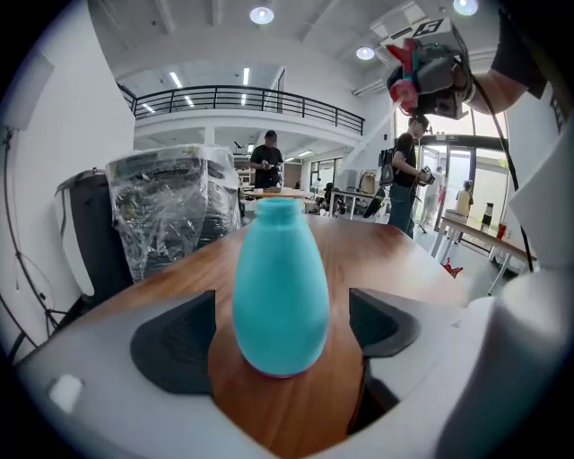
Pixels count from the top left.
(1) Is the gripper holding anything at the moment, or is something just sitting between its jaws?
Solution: Something is between its open jaws, not visibly gripped
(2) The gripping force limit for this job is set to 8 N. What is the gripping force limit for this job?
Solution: The gripping force limit is 8 N.
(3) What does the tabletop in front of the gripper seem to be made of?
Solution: It seems to be made of brown wood or a wood-look material.
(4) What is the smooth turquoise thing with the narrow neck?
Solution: A bottle or vase
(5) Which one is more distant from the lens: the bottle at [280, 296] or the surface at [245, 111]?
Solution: The surface at [245, 111].
